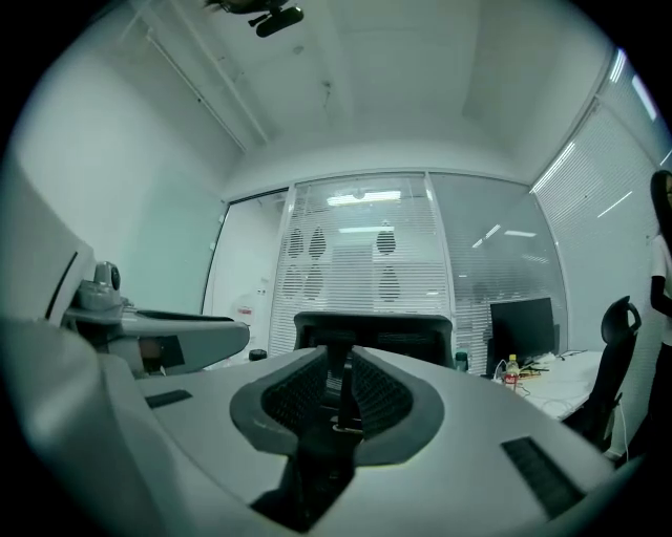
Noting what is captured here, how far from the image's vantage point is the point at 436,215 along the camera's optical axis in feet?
3.46

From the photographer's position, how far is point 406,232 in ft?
3.58

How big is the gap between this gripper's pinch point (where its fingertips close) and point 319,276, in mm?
1077

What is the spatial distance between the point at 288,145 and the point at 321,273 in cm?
182.0

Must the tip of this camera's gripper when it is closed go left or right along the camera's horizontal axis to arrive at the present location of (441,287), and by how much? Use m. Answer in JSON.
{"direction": "right", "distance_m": 0.689}

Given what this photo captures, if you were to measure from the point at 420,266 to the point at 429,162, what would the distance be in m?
1.05

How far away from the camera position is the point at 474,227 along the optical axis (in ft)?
3.14

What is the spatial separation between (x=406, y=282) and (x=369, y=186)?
0.88 meters

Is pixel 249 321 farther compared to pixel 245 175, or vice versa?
pixel 245 175

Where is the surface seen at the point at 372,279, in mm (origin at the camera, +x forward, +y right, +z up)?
(1070, 241, -78)

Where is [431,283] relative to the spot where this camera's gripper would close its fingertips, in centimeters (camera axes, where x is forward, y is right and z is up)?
(84.4, 62.3, -4.9)

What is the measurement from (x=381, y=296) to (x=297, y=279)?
0.64 m

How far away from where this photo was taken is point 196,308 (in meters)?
1.33

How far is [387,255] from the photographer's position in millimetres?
1085

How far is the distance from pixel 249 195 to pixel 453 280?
2.09 meters

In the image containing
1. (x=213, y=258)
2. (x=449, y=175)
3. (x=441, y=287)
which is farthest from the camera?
(x=213, y=258)

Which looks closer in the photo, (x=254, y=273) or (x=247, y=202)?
(x=254, y=273)

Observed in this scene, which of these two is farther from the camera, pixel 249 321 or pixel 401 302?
pixel 249 321

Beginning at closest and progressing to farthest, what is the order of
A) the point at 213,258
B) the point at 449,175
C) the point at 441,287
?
the point at 441,287 < the point at 449,175 < the point at 213,258

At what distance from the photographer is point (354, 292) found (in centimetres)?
107.9

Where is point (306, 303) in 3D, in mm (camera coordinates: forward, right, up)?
(1142, -229, -262)

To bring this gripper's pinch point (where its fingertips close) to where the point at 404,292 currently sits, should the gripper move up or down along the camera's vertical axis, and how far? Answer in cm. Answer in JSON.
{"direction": "down", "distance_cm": 10.4}

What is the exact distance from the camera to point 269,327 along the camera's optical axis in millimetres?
1100

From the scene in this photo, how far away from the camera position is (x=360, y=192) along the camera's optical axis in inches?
50.59

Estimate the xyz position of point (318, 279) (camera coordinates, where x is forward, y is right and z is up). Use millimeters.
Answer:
(1173, -137, -84)

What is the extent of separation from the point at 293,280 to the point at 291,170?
1.22m

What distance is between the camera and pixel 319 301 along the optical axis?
3.679 ft
